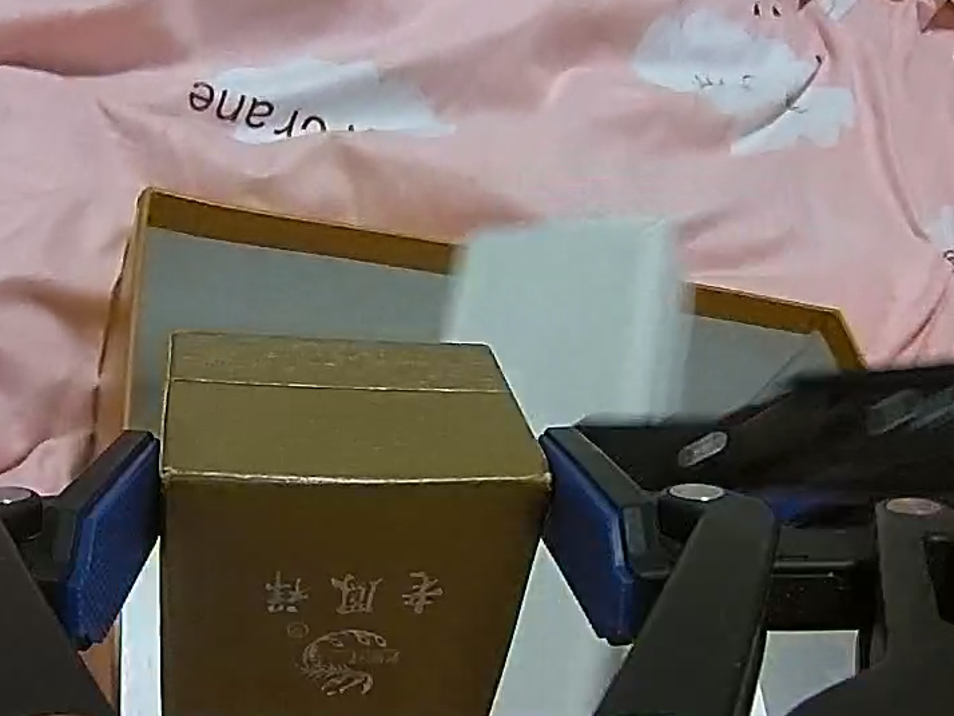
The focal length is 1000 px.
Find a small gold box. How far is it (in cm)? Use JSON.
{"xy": [350, 493], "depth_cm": 13.0}
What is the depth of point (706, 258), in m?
0.57
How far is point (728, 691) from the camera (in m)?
0.07
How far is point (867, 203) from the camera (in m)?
0.70
